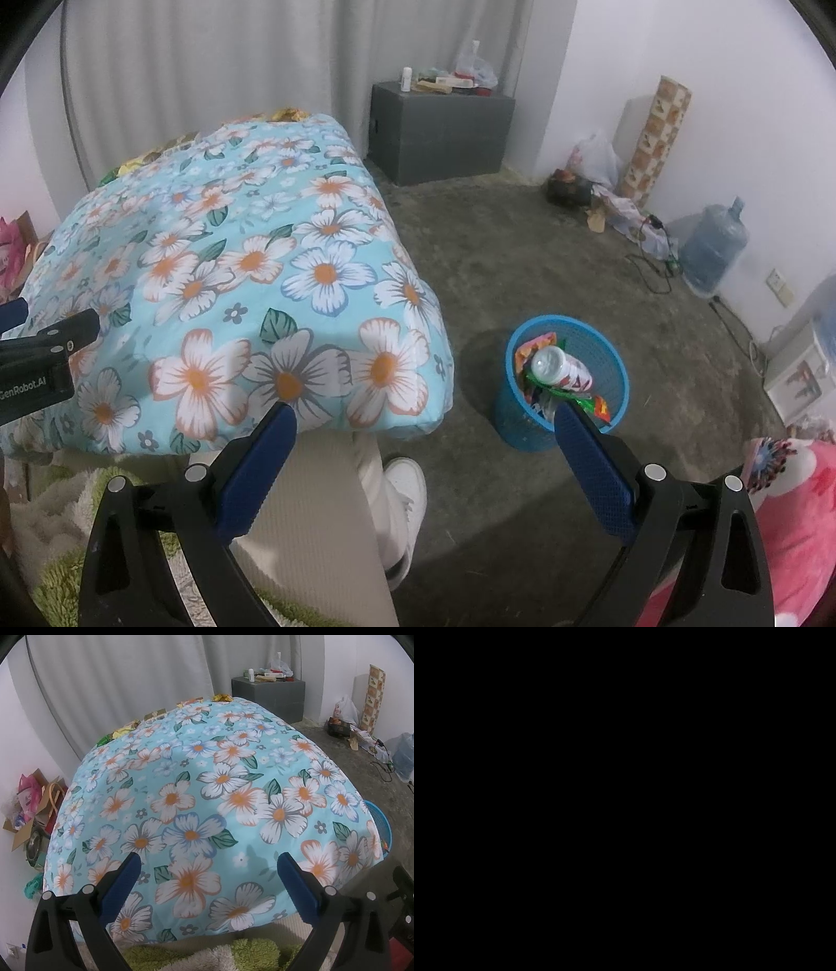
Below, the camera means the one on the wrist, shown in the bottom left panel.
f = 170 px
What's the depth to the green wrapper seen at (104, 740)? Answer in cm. 45.3 centimetres
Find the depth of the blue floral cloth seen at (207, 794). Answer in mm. 217 millimetres
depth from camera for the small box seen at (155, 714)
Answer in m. 0.450 metres
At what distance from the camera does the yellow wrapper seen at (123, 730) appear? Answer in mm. 439 millimetres
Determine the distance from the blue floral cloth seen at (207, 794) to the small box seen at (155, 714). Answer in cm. 38.4 centimetres
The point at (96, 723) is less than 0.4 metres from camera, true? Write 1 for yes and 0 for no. 0
